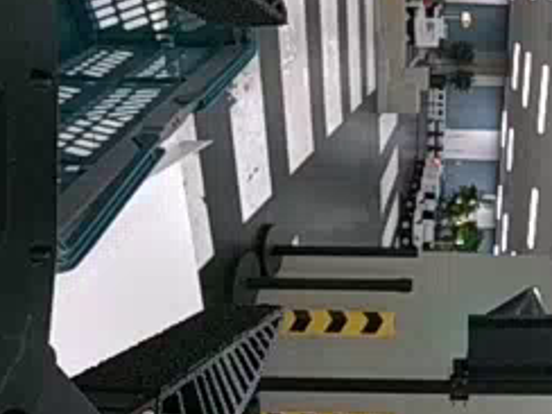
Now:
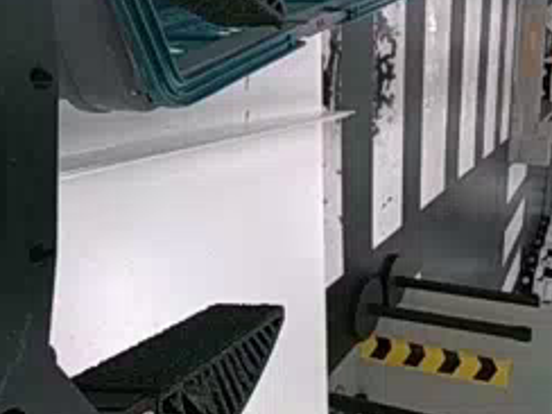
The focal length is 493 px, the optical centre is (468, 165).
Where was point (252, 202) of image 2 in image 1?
[116, 252]
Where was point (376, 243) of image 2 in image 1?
[246, 216]
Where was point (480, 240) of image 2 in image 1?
[356, 195]
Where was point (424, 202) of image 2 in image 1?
[293, 166]
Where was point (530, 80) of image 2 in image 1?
[393, 26]
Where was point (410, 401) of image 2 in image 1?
[301, 364]
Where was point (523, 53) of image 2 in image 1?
out of view
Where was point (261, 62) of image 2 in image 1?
[128, 191]
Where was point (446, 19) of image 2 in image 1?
out of view
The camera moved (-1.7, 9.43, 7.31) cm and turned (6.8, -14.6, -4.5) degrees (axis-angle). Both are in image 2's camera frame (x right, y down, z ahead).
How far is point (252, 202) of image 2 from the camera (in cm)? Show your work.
Same point in image 1: (116, 252)
Lens distortion: small
Without the rotation = (116, 252) rotated by (-6.8, 14.6, 4.5) degrees = (267, 278)
Shift in y = 278 - 202 = 76 px
Pixels from centre = 278 - 165 = 113 px
Depth = (focal length * move down - pixels from centre * move ahead) / shift = (493 * 9.43 - 113 * 7.31) / 76 = (4648.99 - 826.03) / 76 = 3822.96 / 76 = 50.3 cm
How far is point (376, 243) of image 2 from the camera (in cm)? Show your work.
Same point in image 1: (246, 216)
Lens distortion: small
Without the rotation = (246, 216) rotated by (-6.8, 14.6, 4.5) degrees = (377, 258)
Shift in y = 258 - 243 = 15 px
Pixels from centre = 258 - 165 = 93 px
Depth = (focal length * move down - pixels from centre * move ahead) / shift = (493 * 9.43 - 93 * 7.31) / 15 = (4648.99 - 679.83) / 15 = 3969.16 / 15 = 264.6 cm
